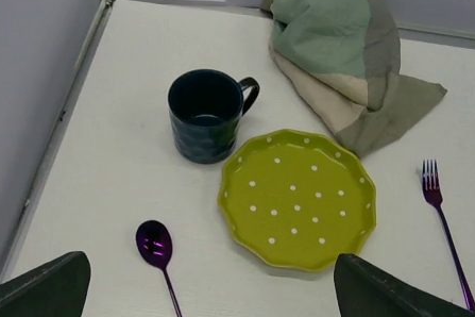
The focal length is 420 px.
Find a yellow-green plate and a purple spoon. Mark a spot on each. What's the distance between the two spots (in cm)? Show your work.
Yellow-green plate: at (298, 199), depth ≈ 51.3 cm
Purple spoon: at (153, 243), depth ≈ 46.9 cm
Difference across the image ≈ 17.8 cm
Depth difference = 51.3 − 46.9 = 4.4 cm
Distance = √(difference across the image² + depth difference²) = √(17.8² + 4.4²) = 18.3 cm
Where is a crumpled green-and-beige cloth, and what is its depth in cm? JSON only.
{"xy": [338, 47], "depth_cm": 56.0}
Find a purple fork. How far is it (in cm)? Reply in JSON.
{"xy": [446, 230], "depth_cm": 50.8}
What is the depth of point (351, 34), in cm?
56.9
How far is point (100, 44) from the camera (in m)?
0.623
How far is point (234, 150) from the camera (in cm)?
54.5
